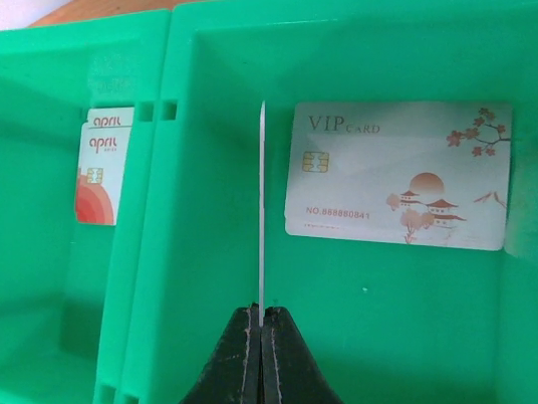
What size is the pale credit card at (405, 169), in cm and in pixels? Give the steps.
Physical span ≈ 8.5 cm
Edges: (290, 162), (508, 177)
Span in the image = √((508 - 290)² + (177 - 162)²) = 219 px
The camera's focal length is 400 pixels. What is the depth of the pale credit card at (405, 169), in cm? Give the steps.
Depth = focal length · physical span / span in the image = 400 · 8.5 / 219 = 15.5 cm
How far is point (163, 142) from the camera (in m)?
0.123
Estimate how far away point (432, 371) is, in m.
0.154
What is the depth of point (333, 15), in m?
0.108
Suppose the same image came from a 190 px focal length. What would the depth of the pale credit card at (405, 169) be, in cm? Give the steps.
Depth = focal length · physical span / span in the image = 190 · 8.5 / 219 = 7.4 cm
